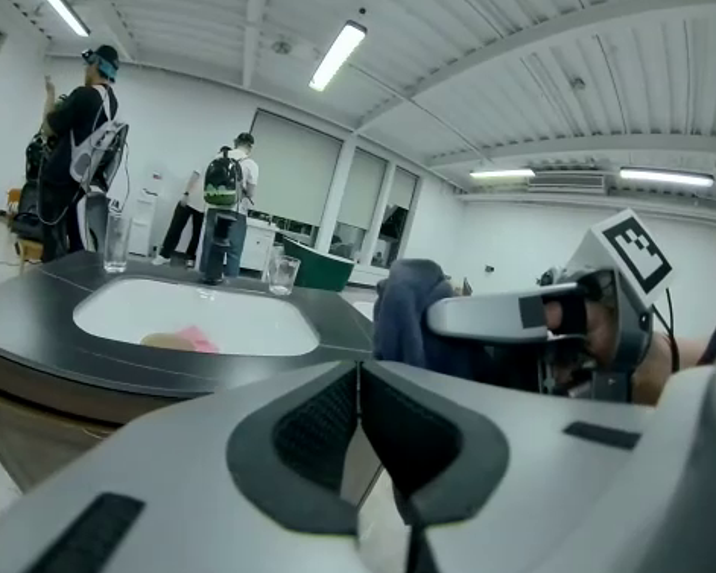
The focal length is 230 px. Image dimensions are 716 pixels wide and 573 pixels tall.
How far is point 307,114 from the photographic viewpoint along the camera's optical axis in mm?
3103

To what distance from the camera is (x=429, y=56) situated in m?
1.531

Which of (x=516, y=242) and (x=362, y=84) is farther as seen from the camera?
(x=516, y=242)

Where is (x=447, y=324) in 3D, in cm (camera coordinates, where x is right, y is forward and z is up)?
(5.9, 14.8, -2.6)

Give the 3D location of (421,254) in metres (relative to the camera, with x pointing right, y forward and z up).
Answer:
(1.407, 4.916, 0.683)

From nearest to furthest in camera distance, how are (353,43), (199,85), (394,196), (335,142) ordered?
(353,43) → (199,85) → (335,142) → (394,196)

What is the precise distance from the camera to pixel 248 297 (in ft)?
1.830

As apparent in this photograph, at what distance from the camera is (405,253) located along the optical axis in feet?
15.471

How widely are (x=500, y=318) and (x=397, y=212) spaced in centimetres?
477.2

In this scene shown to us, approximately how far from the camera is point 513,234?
13.121 ft

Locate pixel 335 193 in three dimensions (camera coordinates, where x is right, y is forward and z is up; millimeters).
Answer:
(-395, 3744, 1605)

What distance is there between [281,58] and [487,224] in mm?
4773

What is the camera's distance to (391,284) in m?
0.169

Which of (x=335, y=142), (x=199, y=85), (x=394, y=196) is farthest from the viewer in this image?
(x=394, y=196)

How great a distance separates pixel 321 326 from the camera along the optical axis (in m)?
0.515

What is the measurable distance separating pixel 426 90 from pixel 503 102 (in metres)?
0.925

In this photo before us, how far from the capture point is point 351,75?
2.090 metres

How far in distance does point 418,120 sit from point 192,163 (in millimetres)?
3404

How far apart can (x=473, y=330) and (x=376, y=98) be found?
351.3cm

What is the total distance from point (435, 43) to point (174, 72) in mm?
3557

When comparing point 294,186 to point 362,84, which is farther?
point 294,186

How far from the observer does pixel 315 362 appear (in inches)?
14.52

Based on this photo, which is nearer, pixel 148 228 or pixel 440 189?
pixel 148 228
